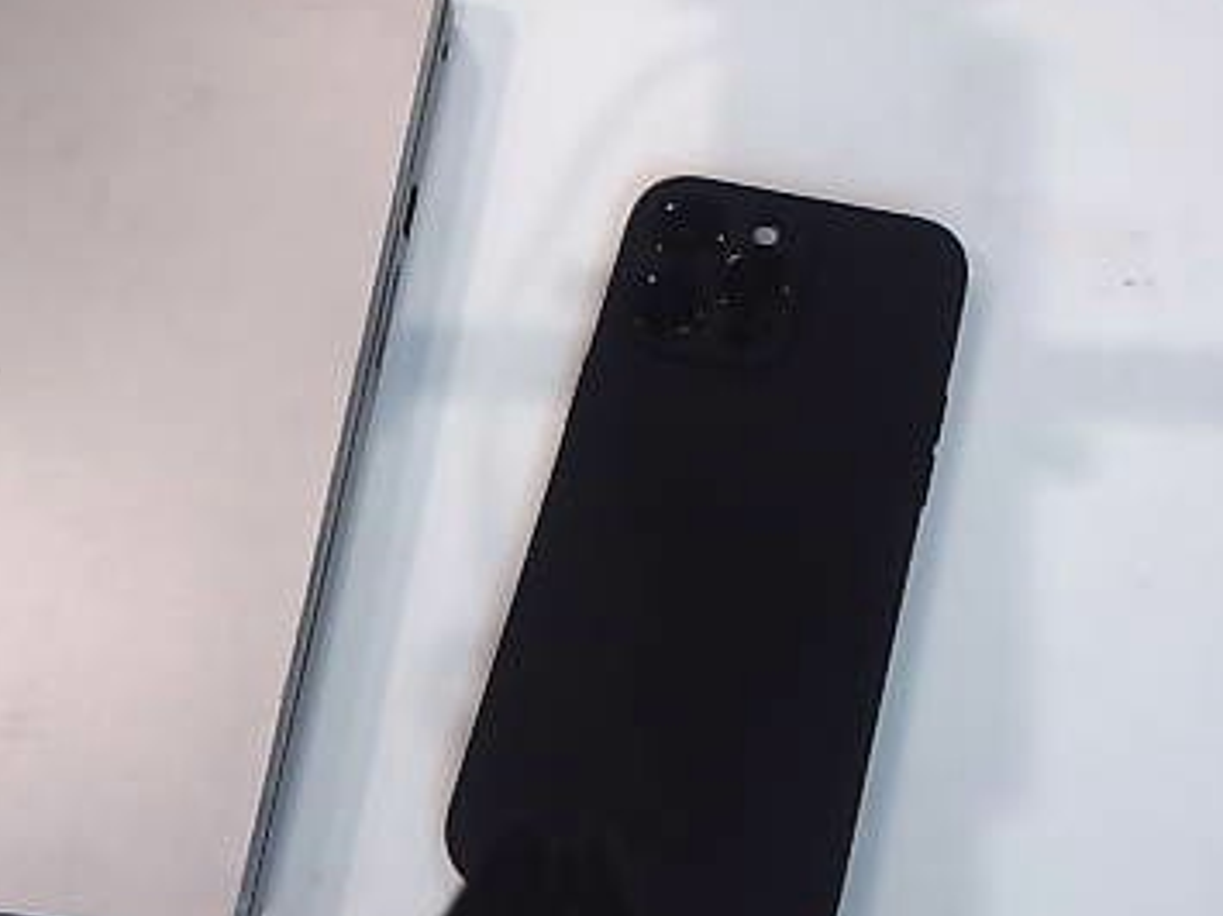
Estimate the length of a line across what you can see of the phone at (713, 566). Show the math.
Actual size ≈ 7.9 cm
Opposite edges: (534, 528), (902, 607)
Apparent size = √((902 - 534)² + (607 - 528)²) = 376 px
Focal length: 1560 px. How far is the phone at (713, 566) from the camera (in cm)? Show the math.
Depth = focal length × actual size / apparent size = 1560 × 7.9 / 376 = 32.8 cm
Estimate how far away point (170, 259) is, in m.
0.360
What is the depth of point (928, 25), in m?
0.388
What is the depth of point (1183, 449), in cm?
33.9
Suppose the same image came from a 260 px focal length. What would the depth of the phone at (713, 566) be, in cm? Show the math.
Depth = focal length × actual size / apparent size = 260 × 7.9 / 376 = 5.5 cm
